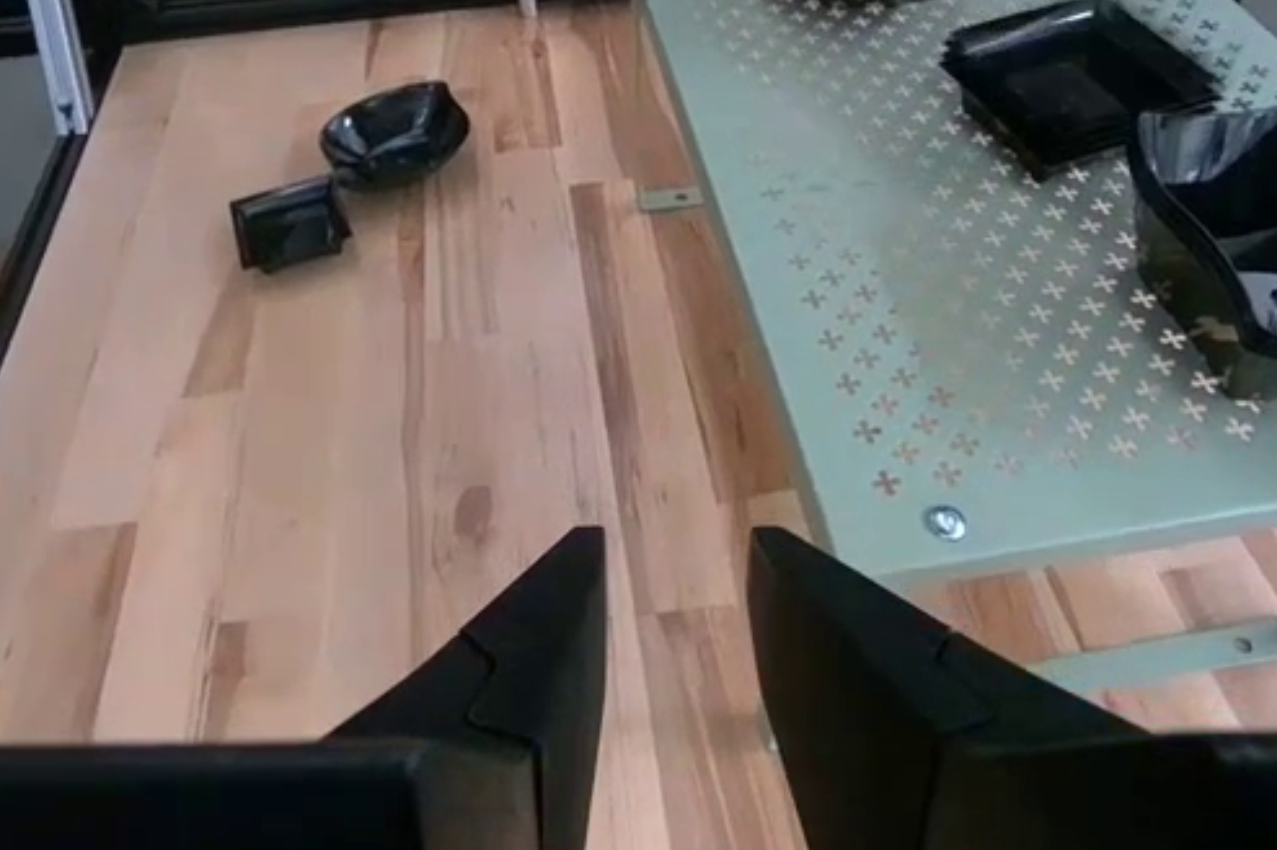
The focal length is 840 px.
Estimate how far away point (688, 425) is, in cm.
40.7
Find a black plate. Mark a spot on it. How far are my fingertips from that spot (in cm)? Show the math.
Where the fingertips would meet: pixel (688, 556), depth ≈ 10.9 cm
Black plate: pixel (1061, 68), depth ≈ 28.7 cm
Forward = object depth − fingertip depth = 28.7 − 10.9 = 17.8 cm
Right of the fingertips ≈ 14.7 cm
Down from the fingertips ≈ -13.8 cm
Total distance = √(forward² + right² + down²) = √(17.8² + 14.7² + (-13.8)²) = 26.9 cm
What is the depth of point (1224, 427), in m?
0.217
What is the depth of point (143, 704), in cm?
33.5
